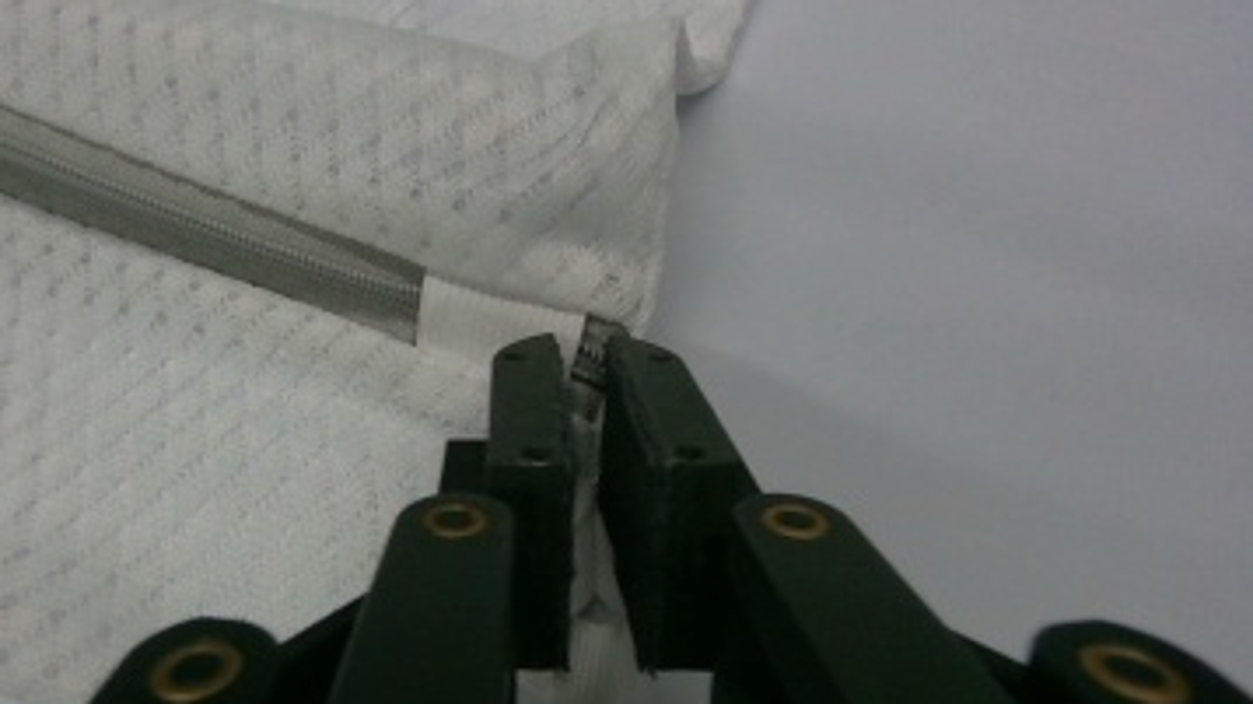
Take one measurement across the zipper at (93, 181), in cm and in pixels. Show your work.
Physical size: about 1.5 cm
Opposite edges: (77, 220), (108, 145)
Apparent size = sqrt((108 - 77)^2 + (220 - 145)^2) = 81 px
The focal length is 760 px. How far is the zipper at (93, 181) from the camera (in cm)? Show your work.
Distance from the camera = focal length * physical size / apparent size = 760 * 1.5 / 81 = 14.1 cm
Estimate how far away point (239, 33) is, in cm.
13.7
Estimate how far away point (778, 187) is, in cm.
15.3
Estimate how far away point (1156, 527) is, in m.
0.128
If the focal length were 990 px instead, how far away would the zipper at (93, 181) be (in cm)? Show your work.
Distance from the camera = focal length * physical size / apparent size = 990 * 1.5 / 81 = 18.3 cm
